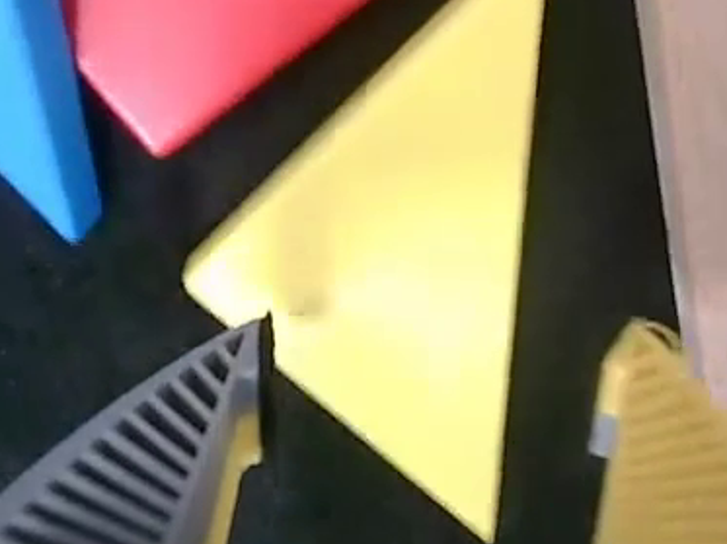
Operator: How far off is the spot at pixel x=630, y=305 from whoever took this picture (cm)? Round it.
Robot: Close to 14 centimeters.
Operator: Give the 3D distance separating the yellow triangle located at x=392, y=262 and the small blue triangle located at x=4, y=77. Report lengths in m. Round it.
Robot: About 0.06 meters, straight-line.
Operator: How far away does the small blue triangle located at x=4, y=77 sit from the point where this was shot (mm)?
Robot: 109 millimeters.
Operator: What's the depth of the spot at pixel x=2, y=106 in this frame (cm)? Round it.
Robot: Roughly 11 centimeters.
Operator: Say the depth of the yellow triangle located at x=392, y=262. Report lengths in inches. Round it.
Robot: Its depth is about 5 inches.
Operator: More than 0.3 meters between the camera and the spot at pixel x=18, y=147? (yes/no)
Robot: No.
